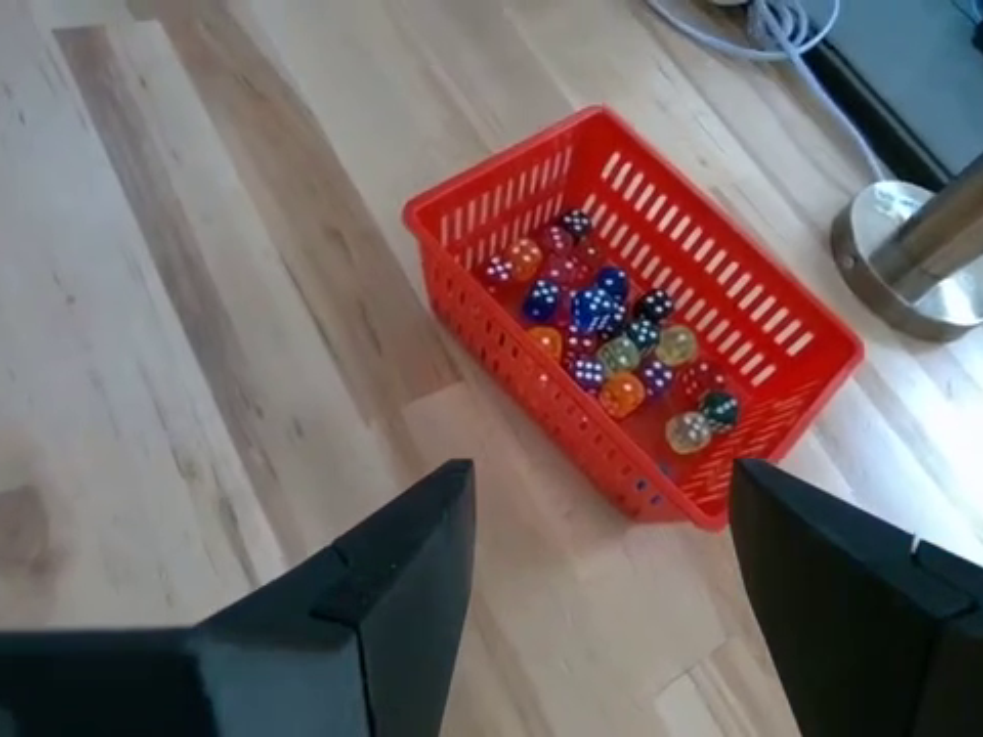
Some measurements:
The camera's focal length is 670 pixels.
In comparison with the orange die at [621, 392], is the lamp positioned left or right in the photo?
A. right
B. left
A
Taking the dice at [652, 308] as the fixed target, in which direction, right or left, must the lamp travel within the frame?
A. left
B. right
A
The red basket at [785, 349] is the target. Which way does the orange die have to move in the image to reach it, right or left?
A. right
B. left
A
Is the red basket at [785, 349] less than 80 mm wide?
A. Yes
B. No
B
